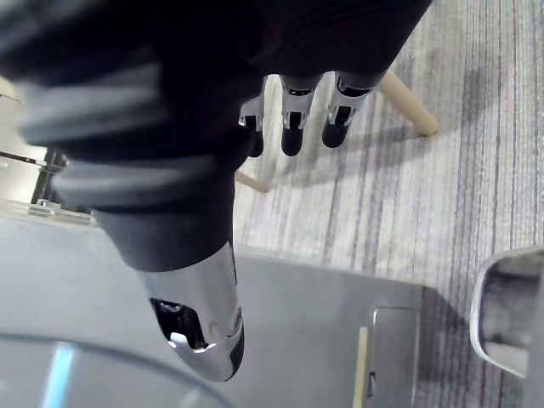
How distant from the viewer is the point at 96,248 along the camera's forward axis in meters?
0.135

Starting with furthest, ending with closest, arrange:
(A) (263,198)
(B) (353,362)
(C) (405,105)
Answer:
(A) (263,198), (C) (405,105), (B) (353,362)

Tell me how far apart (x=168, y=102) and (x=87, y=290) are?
121 millimetres

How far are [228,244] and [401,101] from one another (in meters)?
0.368

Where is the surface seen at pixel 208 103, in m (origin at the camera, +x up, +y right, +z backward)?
(0.020, -0.010, -0.047)

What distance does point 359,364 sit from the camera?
236mm

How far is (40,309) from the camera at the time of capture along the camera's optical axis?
0.112 metres

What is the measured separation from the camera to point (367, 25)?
0.211ft

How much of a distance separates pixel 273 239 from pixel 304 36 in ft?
1.830

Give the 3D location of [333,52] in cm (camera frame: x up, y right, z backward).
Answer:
(4.4, 1.9, -7.0)

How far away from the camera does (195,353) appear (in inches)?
2.61

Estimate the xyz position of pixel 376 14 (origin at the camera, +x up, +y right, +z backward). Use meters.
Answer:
(0.048, 0.027, -0.062)

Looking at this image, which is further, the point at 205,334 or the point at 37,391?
the point at 37,391

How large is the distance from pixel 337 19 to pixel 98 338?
0.155 metres

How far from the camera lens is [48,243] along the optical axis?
0.408 ft

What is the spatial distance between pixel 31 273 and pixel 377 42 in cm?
16.3

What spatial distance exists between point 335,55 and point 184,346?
87mm

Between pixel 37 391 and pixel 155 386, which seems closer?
pixel 37 391

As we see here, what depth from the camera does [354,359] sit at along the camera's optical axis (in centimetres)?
23.1

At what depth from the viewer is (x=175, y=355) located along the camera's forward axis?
0.469ft

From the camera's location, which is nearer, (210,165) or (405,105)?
(210,165)

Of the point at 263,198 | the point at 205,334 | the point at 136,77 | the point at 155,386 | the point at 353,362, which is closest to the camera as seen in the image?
the point at 136,77

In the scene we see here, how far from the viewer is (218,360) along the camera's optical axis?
71 mm
